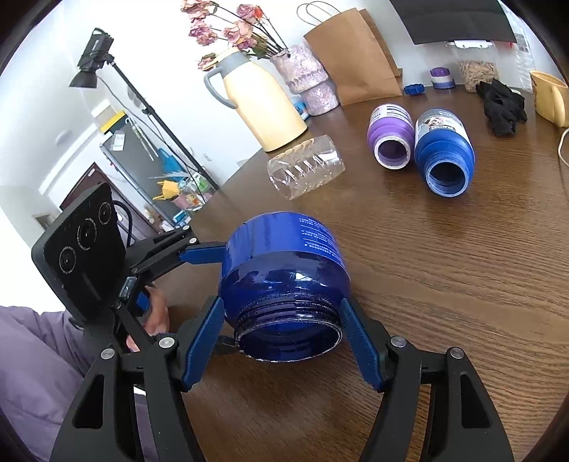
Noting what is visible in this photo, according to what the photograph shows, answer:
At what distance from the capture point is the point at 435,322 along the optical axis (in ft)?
0.357

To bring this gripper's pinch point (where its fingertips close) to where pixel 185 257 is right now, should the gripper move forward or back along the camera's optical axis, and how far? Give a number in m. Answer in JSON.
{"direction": "forward", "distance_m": 0.047}

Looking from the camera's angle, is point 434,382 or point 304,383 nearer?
point 434,382

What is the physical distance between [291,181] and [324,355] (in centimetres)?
21.2

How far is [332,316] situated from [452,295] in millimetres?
90

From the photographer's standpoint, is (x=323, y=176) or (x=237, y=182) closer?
(x=323, y=176)

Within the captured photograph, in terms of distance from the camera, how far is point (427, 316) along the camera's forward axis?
11.5cm

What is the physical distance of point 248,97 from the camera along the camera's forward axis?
442mm

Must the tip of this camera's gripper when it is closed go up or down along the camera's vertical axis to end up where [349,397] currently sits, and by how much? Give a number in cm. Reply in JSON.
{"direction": "down", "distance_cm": 6.4}

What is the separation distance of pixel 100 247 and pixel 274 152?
0.481m

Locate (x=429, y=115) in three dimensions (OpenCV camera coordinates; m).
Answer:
(0.149, -0.126, 0.155)

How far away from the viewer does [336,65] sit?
0.443 metres

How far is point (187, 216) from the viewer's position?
8.117 ft

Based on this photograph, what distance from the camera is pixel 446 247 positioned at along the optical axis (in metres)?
0.135

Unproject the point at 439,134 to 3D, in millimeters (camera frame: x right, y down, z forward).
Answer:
(133, -89, 132)

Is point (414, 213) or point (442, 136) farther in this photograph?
point (414, 213)

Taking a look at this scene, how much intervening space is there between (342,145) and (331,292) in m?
0.320

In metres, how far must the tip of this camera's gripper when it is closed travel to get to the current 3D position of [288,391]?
0.075

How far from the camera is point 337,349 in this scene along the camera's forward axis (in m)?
0.138

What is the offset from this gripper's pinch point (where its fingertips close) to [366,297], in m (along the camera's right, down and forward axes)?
(0.063, 0.007, 0.024)

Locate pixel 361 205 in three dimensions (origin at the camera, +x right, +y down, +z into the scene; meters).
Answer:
(0.086, -0.038, 0.224)

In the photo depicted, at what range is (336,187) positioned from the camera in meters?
0.271

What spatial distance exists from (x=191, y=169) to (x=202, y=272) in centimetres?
203.9

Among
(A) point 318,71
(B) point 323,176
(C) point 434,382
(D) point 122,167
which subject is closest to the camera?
(C) point 434,382

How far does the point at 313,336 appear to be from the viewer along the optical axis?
4.82 inches

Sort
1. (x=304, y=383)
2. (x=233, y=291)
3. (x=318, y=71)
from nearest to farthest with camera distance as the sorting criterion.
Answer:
1. (x=233, y=291)
2. (x=304, y=383)
3. (x=318, y=71)

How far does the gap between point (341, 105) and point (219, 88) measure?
0.684 m
